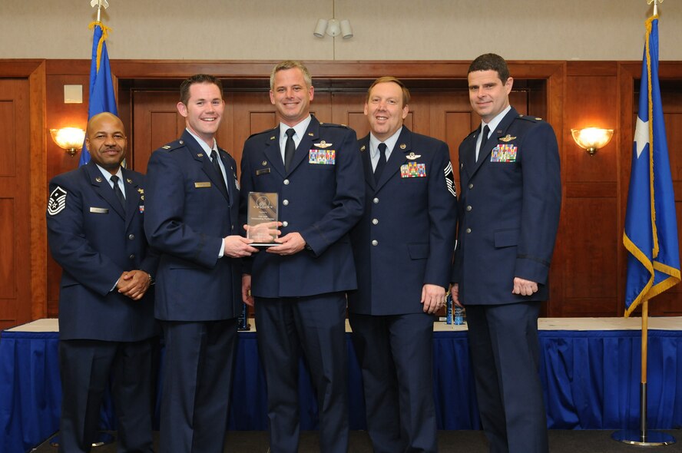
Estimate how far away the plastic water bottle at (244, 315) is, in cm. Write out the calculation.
Endpoints: (243, 303), (244, 330)
Physical size ≈ 15.2 cm
Apparent size = sqrt((244 - 243)^2 + (330 - 303)^2) = 27 px
Focal length ≈ 630 px
Depth = focal length * physical size / apparent size = 630 * 15.2 / 27 = 354.7 cm
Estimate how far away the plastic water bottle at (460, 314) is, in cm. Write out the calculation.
Endpoints: (458, 306), (459, 325)
Physical size ≈ 10.9 cm
Apparent size = sqrt((459 - 458)^2 + (325 - 306)^2) = 19 px
Depth = focal length * physical size / apparent size = 630 * 10.9 / 19 = 361.4 cm
